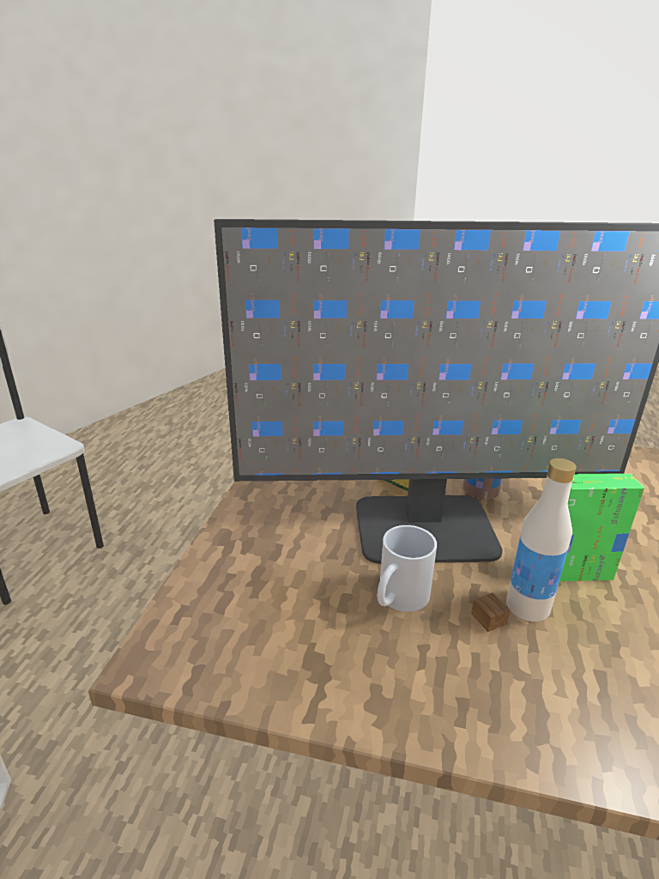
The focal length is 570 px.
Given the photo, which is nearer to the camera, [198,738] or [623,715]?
[623,715]

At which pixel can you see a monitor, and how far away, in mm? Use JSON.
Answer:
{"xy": [435, 358], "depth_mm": 802}

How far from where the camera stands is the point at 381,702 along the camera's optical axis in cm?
66.7

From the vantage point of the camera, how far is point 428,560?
75.6cm

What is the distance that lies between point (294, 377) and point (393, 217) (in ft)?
15.95

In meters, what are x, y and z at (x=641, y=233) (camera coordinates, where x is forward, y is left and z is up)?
(0.732, -0.398, 0.263)

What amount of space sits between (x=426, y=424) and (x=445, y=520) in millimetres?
196

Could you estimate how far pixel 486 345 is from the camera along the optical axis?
0.80m

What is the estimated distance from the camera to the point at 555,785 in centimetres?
58.6

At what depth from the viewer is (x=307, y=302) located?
29.78 inches

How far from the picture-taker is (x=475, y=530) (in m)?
0.94

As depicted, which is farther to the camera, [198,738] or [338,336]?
[198,738]

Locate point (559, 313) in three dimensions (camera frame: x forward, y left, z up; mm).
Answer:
(779, -311, 171)

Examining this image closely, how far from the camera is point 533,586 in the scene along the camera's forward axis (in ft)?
2.47

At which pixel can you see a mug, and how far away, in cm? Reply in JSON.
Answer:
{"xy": [407, 571], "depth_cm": 75.7}

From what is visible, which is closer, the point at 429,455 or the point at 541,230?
the point at 541,230

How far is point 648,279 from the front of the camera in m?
0.76

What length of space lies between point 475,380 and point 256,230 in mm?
365

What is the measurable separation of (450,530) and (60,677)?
4.715 ft
